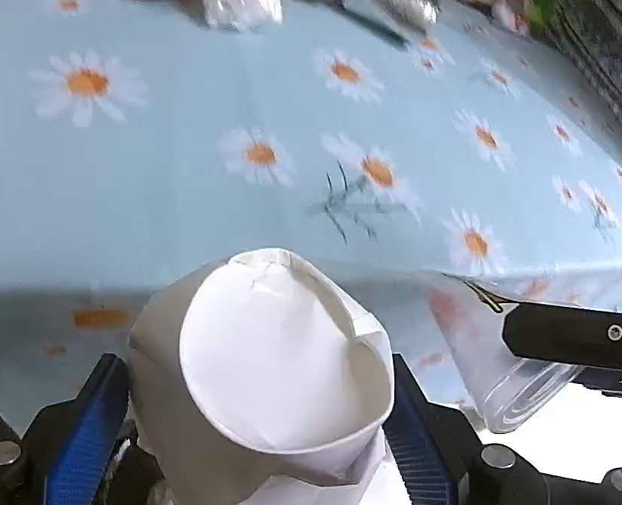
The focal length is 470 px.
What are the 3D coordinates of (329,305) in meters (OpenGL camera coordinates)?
(0.004, -0.012, -0.109)

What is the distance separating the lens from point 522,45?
0.61m

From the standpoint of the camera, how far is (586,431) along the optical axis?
4.672ft

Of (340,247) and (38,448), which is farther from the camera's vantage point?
(340,247)

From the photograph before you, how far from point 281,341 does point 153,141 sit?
0.513 ft

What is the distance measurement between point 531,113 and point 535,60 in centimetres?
21.6

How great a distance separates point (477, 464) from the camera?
0.253 feet

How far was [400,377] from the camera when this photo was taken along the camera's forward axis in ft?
0.35

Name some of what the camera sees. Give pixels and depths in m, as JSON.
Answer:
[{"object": "crushed white paper cup", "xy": [275, 390], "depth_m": 0.092}, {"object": "daisy tablecloth", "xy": [216, 134], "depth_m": 0.237}]

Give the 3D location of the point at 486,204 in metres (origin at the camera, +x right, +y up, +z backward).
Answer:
(0.124, 0.033, -0.311)

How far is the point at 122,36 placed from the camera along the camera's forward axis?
25.1 cm

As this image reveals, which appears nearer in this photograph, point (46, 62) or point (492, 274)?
point (46, 62)

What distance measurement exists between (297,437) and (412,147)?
25.5cm

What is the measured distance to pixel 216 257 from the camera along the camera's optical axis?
7.80 inches

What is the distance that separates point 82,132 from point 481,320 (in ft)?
0.64

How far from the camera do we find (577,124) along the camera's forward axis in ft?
1.73

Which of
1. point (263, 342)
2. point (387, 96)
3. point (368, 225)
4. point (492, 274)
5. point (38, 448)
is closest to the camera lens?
point (38, 448)

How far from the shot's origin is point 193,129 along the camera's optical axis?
0.764ft
